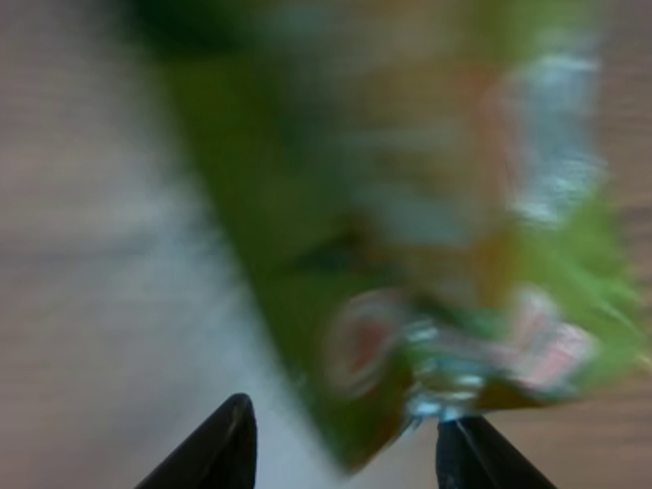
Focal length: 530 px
[request] closer one? point <365, 462> / point <0, 289>
[reply] point <0, 289>
[request] What's the camera depth reading for point <66, 391>? Use m. Just the number.
[reply] 0.144
[request] Compute the norm of the vector from point <0, 289> to point <473, 175>. Use m. Just the number.
[reply] 0.112
[request] Between point <367, 267> and point <476, 75>, what's the distance? Use m. Just the number.
[reply] 0.048
[request] Find the depth of point <367, 267>. Use m. Just the number.
[reply] 0.121
[request] Where along the depth axis is point <476, 75>, counting from the camera? Use m. Just the number.
[reply] 0.099
[request] Camera distance of point <483, 362>? Use m. Just the number.
[reply] 0.129
